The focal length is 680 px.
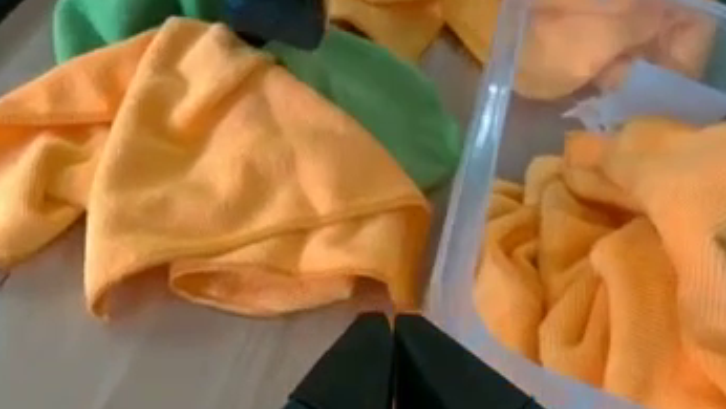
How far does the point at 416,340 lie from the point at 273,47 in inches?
13.51

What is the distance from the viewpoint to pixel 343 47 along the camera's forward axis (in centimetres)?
46.2

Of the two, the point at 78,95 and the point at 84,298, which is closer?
the point at 84,298

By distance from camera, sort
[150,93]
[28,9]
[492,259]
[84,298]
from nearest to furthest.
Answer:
[492,259] → [84,298] → [150,93] → [28,9]

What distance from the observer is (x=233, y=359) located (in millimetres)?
335

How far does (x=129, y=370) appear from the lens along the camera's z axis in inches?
12.55

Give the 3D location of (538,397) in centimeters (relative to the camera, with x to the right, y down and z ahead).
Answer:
(5.1, 5.7, 20.0)

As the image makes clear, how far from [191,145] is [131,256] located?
78mm

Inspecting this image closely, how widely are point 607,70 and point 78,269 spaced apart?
30.6 centimetres

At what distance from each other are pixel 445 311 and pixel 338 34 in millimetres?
304

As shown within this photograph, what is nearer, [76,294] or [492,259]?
[492,259]

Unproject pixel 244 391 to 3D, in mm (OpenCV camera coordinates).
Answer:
(-58, 91, 327)

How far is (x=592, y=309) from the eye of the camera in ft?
0.900

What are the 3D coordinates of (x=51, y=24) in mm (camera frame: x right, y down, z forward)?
(-206, -119, 443)

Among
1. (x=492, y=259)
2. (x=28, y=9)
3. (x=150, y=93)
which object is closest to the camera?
(x=492, y=259)

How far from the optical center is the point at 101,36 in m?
0.418

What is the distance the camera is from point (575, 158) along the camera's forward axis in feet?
1.260

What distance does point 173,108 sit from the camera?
14.84 inches

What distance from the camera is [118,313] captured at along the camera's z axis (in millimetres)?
334

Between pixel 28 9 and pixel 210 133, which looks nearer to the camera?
pixel 210 133

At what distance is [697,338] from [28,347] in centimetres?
28.9

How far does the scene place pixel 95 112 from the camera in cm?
37.7

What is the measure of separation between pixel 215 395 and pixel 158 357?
0.110 ft
